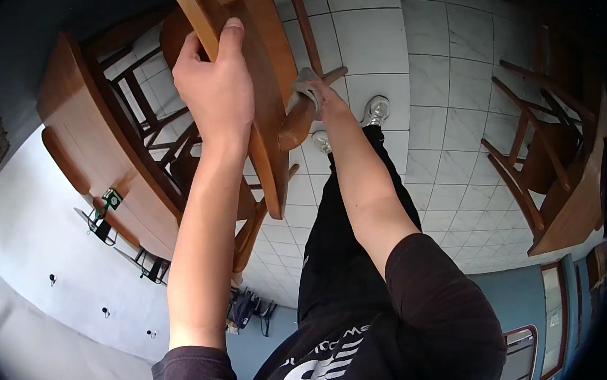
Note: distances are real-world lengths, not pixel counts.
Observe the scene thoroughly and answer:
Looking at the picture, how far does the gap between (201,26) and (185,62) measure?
1.50 inches

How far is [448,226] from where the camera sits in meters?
1.568

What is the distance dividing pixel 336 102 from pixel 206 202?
355 millimetres

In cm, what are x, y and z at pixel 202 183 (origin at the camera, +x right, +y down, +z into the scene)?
(-9.4, -0.6, 19.0)

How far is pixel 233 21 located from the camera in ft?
0.508

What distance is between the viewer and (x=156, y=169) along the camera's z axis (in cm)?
52.9

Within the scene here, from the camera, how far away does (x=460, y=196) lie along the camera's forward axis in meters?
1.351

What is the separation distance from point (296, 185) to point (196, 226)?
1234 mm

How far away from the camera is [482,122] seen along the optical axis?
0.958 metres

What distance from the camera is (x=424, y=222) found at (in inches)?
64.33

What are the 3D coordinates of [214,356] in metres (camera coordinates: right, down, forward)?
(-0.099, 0.200, 0.189)

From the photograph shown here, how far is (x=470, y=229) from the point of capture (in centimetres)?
155.1

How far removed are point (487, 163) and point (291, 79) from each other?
55.43 inches

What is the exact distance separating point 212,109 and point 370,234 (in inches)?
10.39

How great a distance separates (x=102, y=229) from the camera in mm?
1541

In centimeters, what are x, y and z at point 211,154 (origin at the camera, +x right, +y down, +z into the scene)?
(-8.4, -3.2, 18.7)

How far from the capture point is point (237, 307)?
3.327 m
